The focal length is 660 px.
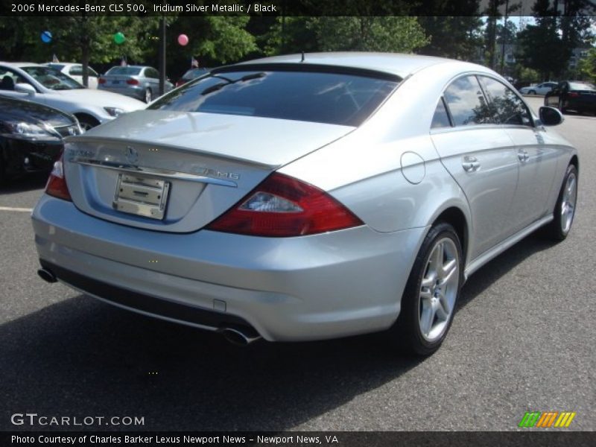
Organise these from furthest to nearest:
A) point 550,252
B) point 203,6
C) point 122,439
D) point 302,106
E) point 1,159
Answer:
point 203,6 > point 1,159 > point 550,252 > point 302,106 > point 122,439

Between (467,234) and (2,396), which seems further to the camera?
(467,234)

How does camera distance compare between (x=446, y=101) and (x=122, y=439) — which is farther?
(x=446, y=101)

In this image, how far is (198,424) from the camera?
2.70 meters

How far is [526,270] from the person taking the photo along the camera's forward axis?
16.4 ft

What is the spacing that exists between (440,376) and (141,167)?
173cm

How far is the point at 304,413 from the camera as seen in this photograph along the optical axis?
283 cm

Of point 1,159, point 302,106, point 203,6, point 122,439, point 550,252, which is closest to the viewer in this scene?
point 122,439

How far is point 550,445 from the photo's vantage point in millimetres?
2656

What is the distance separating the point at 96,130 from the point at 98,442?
59.6 inches

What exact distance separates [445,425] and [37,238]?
6.99 ft

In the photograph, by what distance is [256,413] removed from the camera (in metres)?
2.81

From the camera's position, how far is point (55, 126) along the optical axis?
8.16m

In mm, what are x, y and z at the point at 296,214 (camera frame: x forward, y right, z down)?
(2637, -7, -34)

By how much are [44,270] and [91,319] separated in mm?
614

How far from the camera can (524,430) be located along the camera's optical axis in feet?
9.01

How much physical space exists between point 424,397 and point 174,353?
4.18 ft

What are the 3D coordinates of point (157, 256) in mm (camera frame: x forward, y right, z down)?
(2736, -586, 138)

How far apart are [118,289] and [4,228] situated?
3407 mm

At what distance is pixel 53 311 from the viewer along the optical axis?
12.7 ft

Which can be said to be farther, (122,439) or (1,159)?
(1,159)

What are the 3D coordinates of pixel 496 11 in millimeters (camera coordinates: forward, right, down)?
(63750, 19309, -20613)

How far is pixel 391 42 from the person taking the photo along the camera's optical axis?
92.1ft
